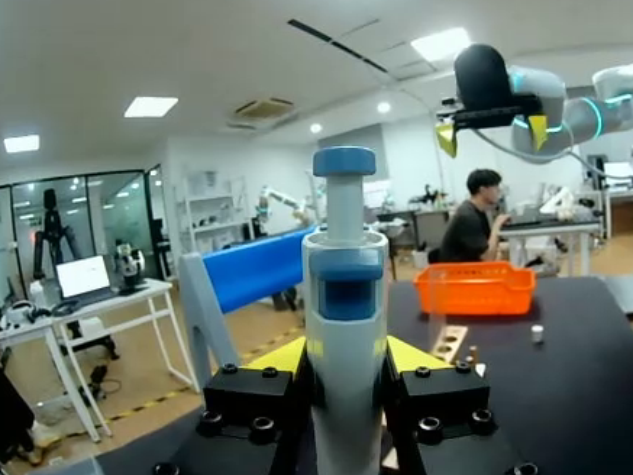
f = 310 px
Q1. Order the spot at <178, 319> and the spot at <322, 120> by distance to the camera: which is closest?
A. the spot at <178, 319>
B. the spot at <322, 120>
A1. A. the spot at <178, 319>

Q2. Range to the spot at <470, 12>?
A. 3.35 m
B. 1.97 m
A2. B. 1.97 m

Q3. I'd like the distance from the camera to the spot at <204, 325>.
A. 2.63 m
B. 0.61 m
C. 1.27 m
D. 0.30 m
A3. D. 0.30 m

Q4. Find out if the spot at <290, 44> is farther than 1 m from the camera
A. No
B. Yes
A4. B. Yes

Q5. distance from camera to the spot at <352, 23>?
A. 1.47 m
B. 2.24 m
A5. B. 2.24 m

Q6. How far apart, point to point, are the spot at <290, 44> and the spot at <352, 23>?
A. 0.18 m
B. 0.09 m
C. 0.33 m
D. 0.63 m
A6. D. 0.63 m

